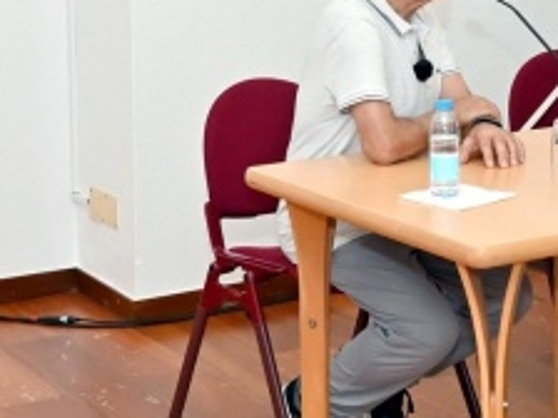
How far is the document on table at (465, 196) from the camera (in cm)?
312.3
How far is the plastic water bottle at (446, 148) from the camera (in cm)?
313.1
